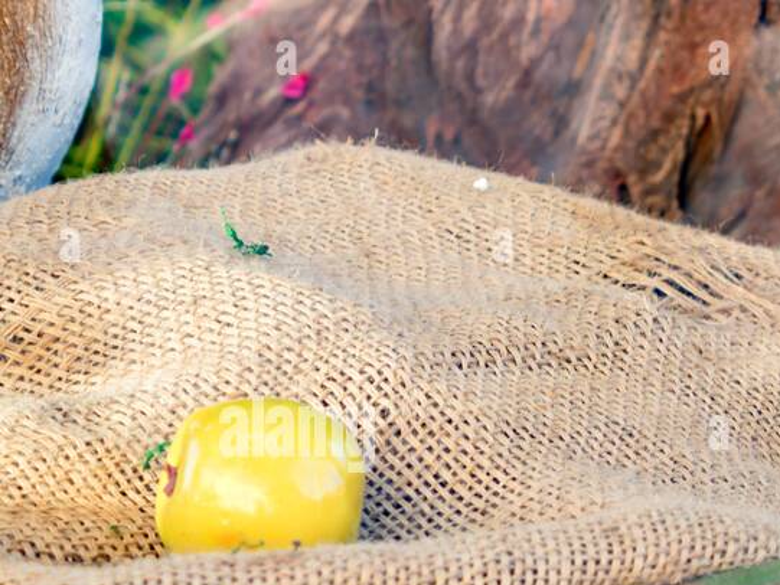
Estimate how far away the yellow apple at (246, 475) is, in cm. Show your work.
Edges: (160, 478), (365, 478)
True span ≈ 7.8 cm
Apparent span = 365 - 160 = 205 px
Focal length ≈ 4560 px
Distance = focal length · true span / apparent span = 4560 · 7.8 / 205 = 173.5 cm
